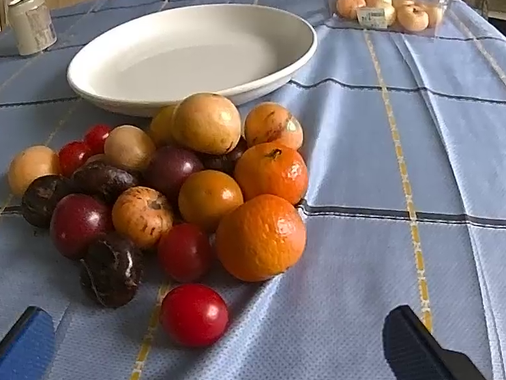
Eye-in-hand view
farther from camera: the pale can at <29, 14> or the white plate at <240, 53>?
pale can
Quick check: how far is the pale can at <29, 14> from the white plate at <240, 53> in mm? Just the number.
329
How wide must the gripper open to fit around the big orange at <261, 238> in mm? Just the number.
46
